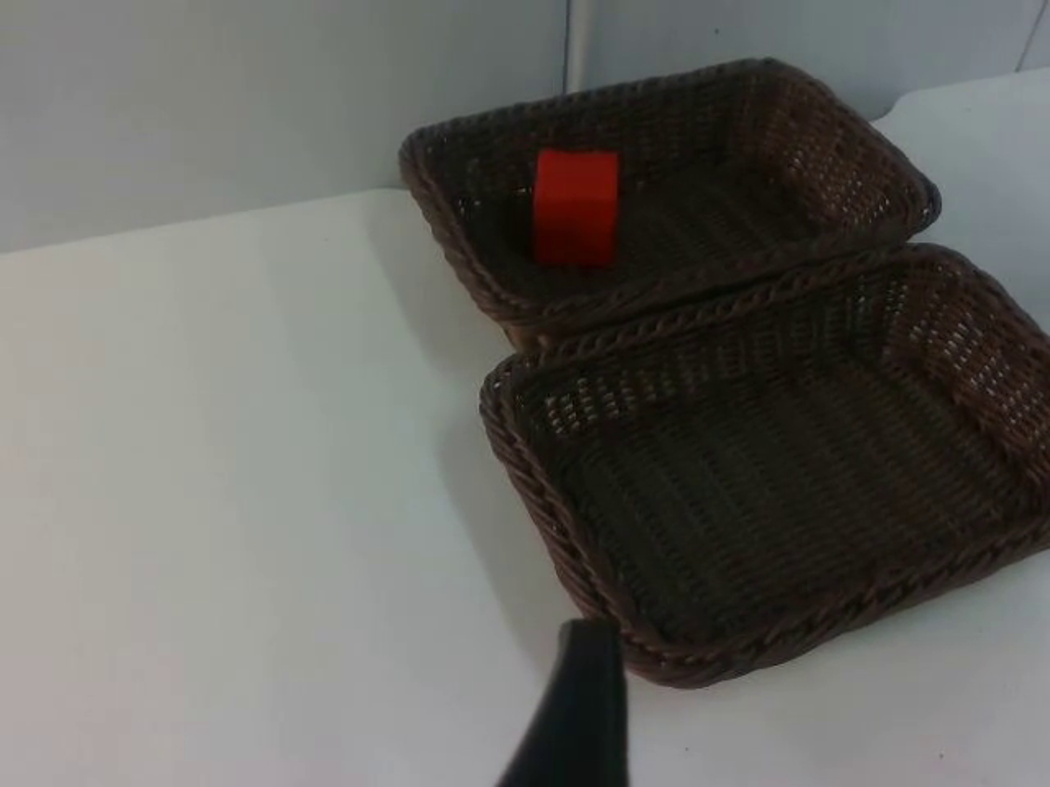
Would a ruler show the red cube as wider than 0.02 m?
[A] Yes
[B] No
Answer:
A
How far is the red cube from me, looking through this camera?
[A] 0.588 m
[B] 1.132 m
Answer:
A
